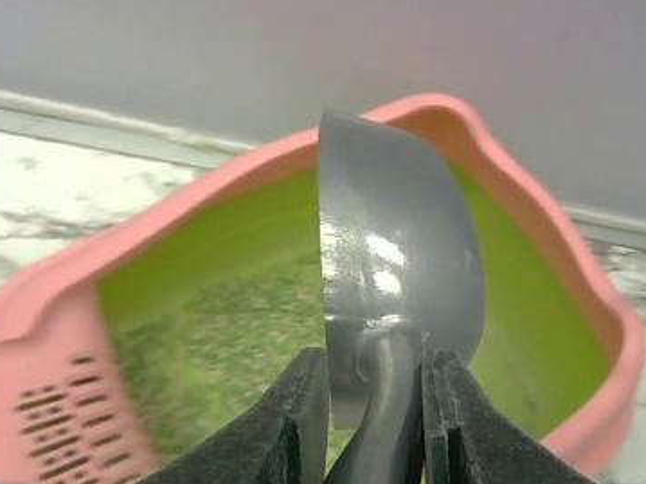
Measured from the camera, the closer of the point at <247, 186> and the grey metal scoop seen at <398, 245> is the grey metal scoop seen at <398, 245>.
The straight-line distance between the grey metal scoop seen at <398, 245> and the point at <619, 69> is 401 mm.
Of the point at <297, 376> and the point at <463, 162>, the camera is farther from the point at <463, 162>.
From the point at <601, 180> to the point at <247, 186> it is 319 mm.
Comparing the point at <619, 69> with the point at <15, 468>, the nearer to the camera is the point at <15, 468>.
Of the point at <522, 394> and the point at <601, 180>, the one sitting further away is the point at <601, 180>.
